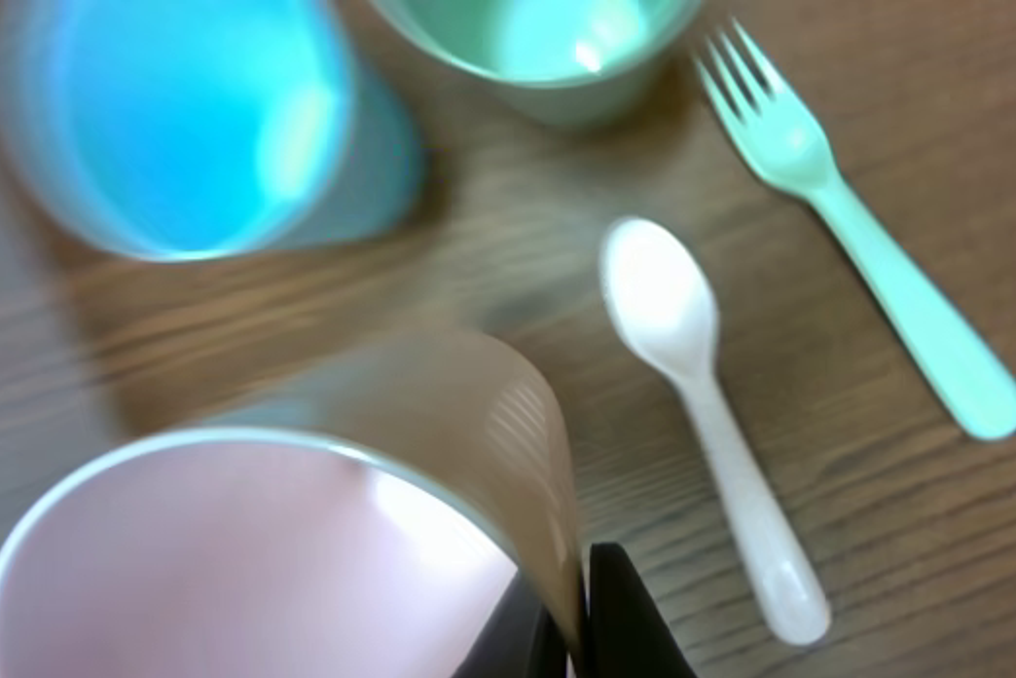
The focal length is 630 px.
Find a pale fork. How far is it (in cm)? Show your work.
Position in the image: (773, 127)
Opposite edges: (709, 51), (1013, 432)
Size in pixels = √((1013 − 709)² + (432 − 51)²) = 487 px
Actual size ≈ 16.1 cm
Distance = focal length × actual size / size in pixels = 630 × 16.1 / 487 = 20.8 cm
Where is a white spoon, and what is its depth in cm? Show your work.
Position in the image: (656, 289)
Opposite edges: (619, 221), (824, 632)
Size in pixels = √((824 − 619)² + (632 − 221)²) = 459 px
Actual size ≈ 15.9 cm
Distance = focal length × actual size / size in pixels = 630 × 15.9 / 459 = 21.8 cm
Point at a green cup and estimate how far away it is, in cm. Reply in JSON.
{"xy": [565, 55], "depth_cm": 21.4}
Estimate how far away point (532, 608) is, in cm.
7.1
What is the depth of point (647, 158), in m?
0.216
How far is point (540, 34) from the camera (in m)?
0.214
